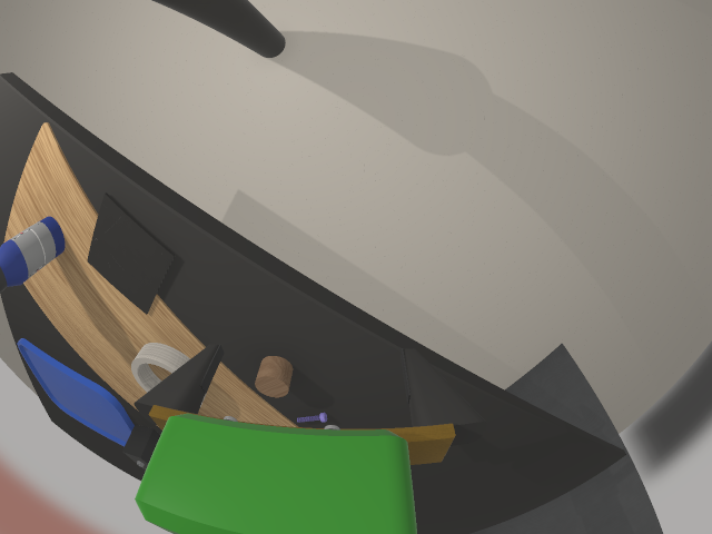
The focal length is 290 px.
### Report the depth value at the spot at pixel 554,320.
117.3 centimeters.

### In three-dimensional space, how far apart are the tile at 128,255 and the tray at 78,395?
46.8 centimeters.

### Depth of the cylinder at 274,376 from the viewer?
23.9 centimeters.

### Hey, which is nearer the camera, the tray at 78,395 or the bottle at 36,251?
The bottle.

